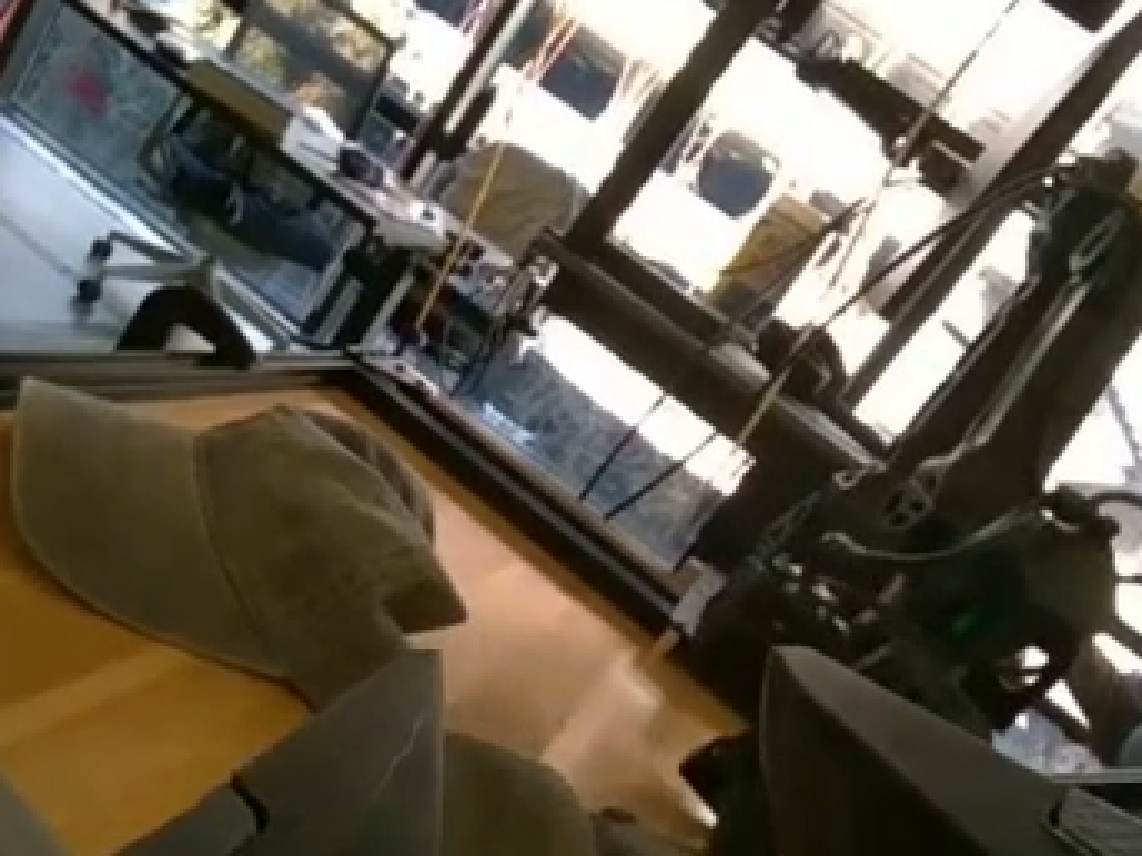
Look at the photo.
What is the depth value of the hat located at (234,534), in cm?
44.5 centimetres
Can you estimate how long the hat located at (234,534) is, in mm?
202 millimetres
